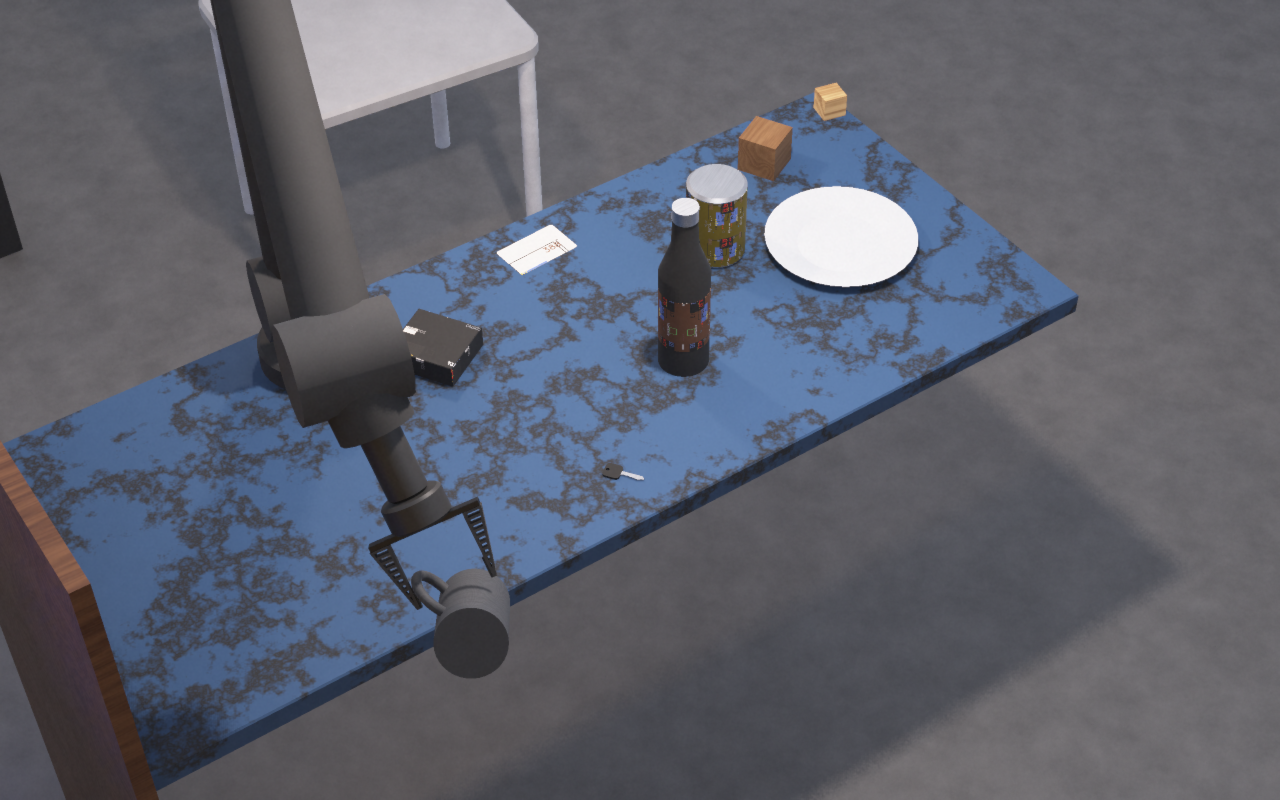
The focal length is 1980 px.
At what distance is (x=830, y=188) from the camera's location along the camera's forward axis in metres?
2.52

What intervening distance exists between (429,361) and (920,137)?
5.511 feet

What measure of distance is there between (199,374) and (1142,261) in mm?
1815

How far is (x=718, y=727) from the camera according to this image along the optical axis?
2772 millimetres

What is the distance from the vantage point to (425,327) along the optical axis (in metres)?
2.32

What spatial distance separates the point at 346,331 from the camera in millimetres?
1744

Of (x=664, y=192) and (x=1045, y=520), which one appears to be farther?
(x=1045, y=520)

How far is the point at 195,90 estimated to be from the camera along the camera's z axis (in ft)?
12.55

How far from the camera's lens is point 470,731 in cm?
276.9

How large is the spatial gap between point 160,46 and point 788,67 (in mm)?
1242

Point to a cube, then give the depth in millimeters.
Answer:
(764, 148), 2527 millimeters

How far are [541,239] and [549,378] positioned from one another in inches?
9.72

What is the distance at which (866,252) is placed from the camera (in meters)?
2.45

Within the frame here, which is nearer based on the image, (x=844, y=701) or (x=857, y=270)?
(x=857, y=270)

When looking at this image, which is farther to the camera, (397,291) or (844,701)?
(844,701)

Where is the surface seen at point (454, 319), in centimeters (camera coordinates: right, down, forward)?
(-21.8, -9.5, 233.2)

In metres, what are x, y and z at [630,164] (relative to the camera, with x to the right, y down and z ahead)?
(-0.018, -0.434, 3.657)

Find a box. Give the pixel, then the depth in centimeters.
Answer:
[441,346], 230.0 centimeters

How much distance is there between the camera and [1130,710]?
2788 millimetres
